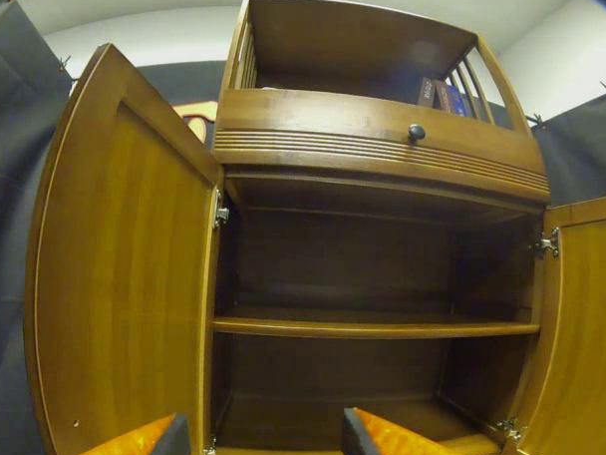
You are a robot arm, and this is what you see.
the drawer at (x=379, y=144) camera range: 43.9 cm.
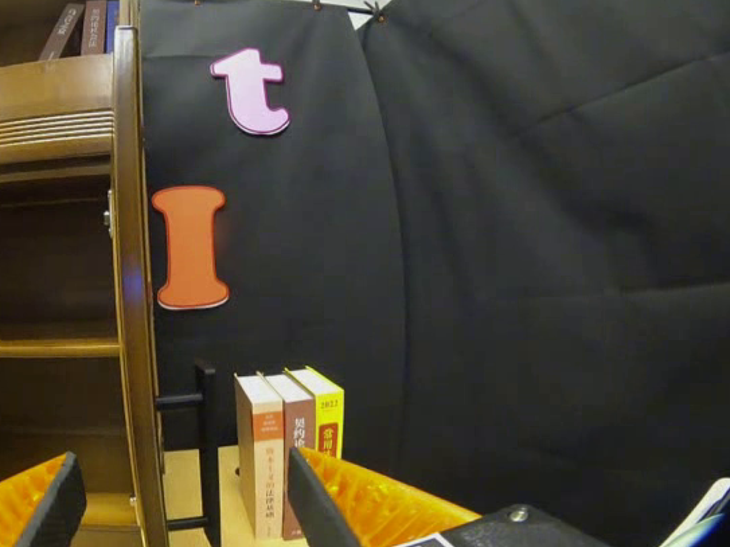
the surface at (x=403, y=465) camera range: 117.3 cm.
